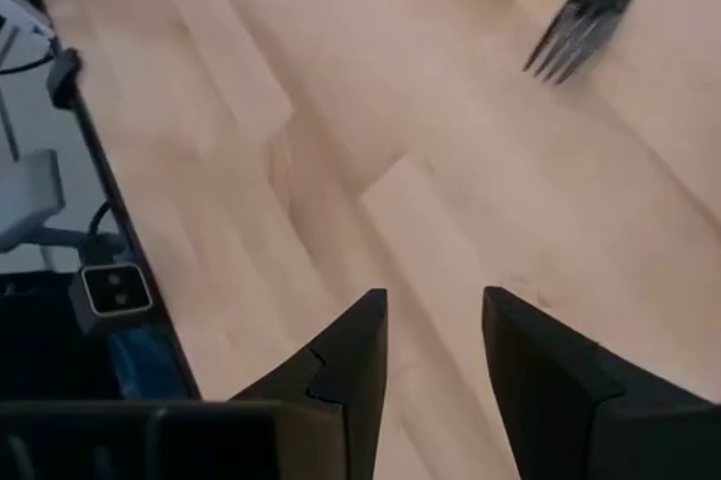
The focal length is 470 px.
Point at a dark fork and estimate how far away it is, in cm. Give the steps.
Position in the image: (582, 26)
Edges: (566, 5), (611, 36)
Apparent span = sqrt((611 - 566)^2 + (36 - 5)^2) = 55 px
Physical span ≈ 2.5 cm
Distance = focal length * physical span / apparent span = 470 * 2.5 / 55 = 21.4 cm
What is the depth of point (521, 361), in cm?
8.3
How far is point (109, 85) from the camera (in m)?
0.419
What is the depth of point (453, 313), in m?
0.239
